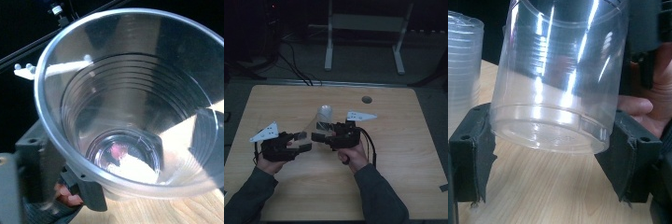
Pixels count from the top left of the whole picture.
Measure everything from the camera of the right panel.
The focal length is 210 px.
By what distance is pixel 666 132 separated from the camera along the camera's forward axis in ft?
0.82

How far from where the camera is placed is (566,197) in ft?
0.92

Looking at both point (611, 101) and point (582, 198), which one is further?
point (582, 198)

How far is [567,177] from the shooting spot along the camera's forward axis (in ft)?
1.03

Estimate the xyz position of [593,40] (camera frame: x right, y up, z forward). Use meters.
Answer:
(0.012, 0.026, 0.082)

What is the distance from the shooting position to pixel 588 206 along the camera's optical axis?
0.28 m

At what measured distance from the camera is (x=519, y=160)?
1.017 feet

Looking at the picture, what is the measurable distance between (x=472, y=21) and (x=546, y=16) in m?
0.10

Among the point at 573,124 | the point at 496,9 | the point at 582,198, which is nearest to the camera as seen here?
the point at 573,124

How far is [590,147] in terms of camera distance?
0.291 feet

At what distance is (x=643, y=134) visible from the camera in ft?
0.28

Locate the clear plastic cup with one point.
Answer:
(560, 79)

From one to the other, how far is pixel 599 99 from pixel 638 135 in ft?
0.06

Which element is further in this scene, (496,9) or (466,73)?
(496,9)

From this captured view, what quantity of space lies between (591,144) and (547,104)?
0.082 ft

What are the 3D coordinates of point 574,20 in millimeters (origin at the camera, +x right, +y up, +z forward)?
(5, 33, 80)

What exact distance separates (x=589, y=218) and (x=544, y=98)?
0.755 feet

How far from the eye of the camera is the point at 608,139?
9.1 centimetres
